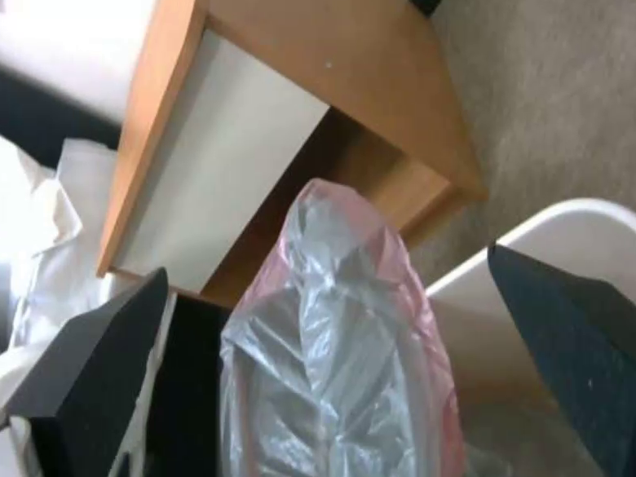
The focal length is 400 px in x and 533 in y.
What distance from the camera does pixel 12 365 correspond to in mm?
466

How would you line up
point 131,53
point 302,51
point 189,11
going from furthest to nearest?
point 131,53, point 302,51, point 189,11

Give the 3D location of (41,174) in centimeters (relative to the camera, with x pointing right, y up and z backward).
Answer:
(-50.3, 8.7, -69.0)

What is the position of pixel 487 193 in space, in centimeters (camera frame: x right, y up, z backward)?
(24.3, 4.9, -58.1)

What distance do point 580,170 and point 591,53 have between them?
0.377 feet

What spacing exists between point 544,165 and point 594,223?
0.350m

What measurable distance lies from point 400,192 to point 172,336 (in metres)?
0.421

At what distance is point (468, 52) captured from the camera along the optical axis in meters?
0.657

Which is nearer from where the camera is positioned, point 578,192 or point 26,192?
point 578,192

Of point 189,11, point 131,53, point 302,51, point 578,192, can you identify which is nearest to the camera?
point 189,11

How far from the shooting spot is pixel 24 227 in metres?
0.654

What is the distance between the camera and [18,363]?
469mm

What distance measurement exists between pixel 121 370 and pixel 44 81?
33.03 inches

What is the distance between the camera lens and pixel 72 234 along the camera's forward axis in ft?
2.116

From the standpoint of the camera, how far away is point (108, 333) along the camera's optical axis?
3.55 inches

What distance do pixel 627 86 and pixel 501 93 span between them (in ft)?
0.515

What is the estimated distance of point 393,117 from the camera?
0.488m

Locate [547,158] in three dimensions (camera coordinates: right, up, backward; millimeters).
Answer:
(297, 78, -524)

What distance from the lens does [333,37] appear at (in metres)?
0.473

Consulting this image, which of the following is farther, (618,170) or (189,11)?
(618,170)

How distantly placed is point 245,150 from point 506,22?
434mm

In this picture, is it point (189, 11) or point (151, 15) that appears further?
point (151, 15)

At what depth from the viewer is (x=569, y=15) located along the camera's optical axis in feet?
1.749
